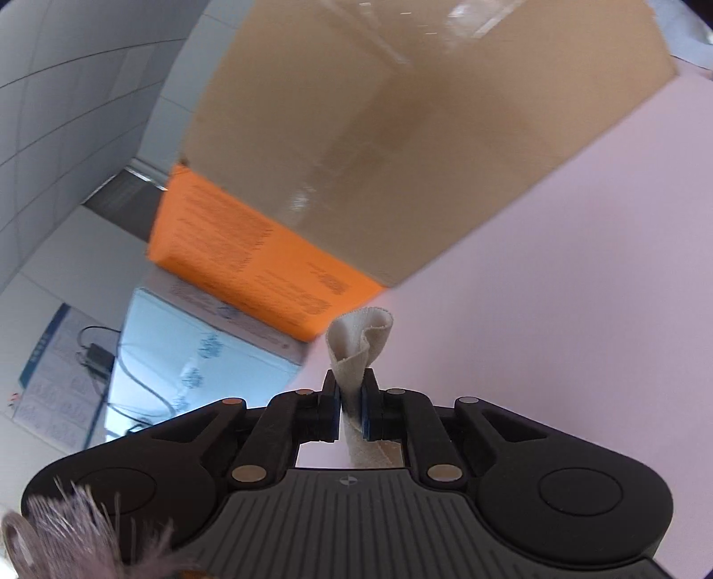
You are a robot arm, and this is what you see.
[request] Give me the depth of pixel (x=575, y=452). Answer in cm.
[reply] The camera is 5.4 cm from pixel (x=575, y=452).
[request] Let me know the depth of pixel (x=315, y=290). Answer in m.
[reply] The camera is 0.435 m from pixel (x=315, y=290).
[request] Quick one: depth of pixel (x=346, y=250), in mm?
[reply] It's roughly 352 mm from the lens.
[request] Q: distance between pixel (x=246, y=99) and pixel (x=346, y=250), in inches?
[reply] Somewhere around 7.3 in.
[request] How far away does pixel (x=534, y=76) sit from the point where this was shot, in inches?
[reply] Roughly 7.2 in.
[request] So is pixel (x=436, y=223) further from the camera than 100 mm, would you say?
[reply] Yes.
